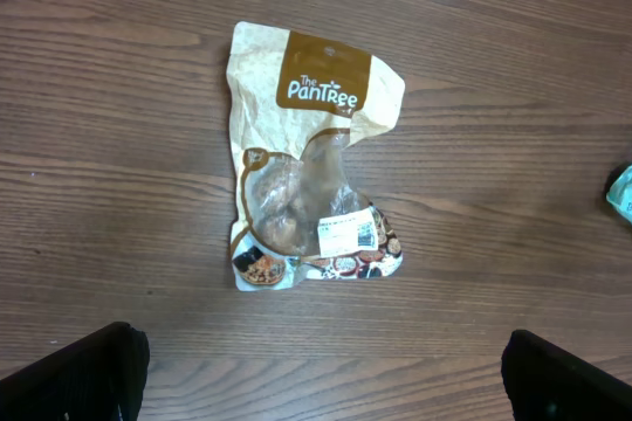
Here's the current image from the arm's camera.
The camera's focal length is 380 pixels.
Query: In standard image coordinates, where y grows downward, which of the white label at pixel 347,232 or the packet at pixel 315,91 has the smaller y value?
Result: the packet
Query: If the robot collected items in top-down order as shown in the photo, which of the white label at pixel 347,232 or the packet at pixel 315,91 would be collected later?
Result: the white label
